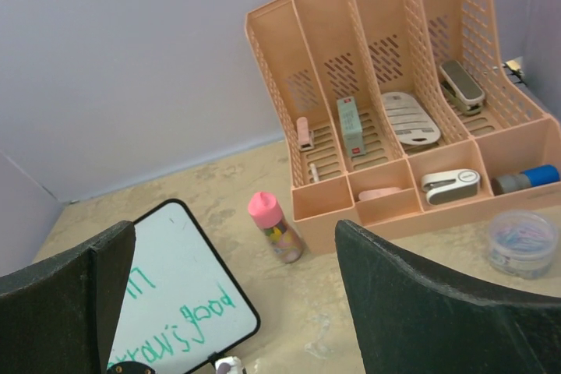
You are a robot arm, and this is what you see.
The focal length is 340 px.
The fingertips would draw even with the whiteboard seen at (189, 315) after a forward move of 6.9 centimetres.
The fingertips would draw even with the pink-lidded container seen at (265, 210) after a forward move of 18.1 centimetres.
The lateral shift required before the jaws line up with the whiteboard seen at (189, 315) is 6.2 centimetres left.
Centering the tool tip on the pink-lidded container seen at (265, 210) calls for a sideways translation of 3.7 centimetres right.
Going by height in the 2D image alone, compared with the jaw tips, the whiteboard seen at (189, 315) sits lower.
